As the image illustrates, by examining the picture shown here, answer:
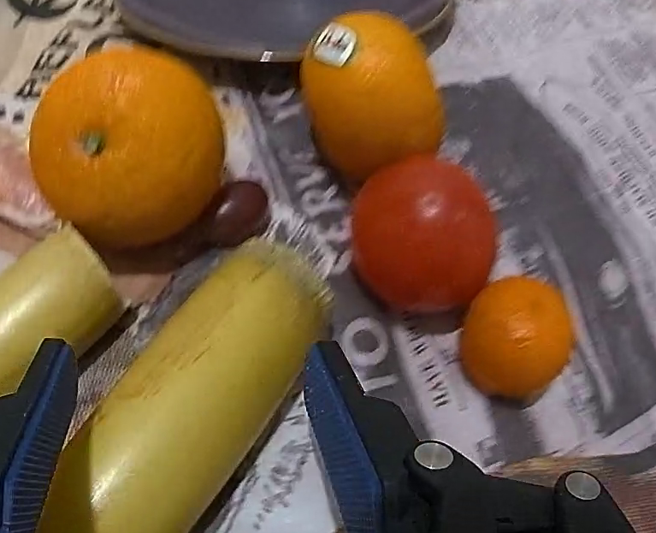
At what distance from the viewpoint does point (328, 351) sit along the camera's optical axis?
11.7 centimetres

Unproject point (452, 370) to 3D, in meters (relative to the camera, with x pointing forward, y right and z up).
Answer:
(0.168, 0.042, -0.033)

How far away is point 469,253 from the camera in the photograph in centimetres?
15.7

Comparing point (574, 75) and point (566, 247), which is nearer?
point (566, 247)

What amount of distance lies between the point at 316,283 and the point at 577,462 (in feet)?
0.352

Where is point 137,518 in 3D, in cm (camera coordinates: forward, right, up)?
(9.9, -3.7, -5.5)

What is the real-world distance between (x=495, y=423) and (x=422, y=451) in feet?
0.279

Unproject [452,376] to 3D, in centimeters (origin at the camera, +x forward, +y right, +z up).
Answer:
(16.6, 4.1, -3.5)

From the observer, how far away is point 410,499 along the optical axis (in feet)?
0.254

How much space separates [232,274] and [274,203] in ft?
0.192

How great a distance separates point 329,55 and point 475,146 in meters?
0.083

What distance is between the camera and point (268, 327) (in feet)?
0.435

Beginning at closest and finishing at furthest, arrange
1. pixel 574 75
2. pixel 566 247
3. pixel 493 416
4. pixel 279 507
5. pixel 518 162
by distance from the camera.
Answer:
pixel 279 507 < pixel 493 416 < pixel 566 247 < pixel 518 162 < pixel 574 75

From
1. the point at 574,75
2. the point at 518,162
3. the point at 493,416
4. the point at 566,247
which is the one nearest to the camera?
the point at 493,416

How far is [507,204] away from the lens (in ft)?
0.668

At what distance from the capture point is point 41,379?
9.0 cm

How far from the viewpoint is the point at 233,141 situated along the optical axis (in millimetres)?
209

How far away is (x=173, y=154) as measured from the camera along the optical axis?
0.486 feet

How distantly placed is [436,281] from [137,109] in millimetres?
103

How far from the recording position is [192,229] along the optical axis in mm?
176

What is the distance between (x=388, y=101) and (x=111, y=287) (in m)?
0.105

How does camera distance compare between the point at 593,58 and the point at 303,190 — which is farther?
the point at 593,58

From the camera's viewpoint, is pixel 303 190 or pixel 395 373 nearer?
pixel 395 373
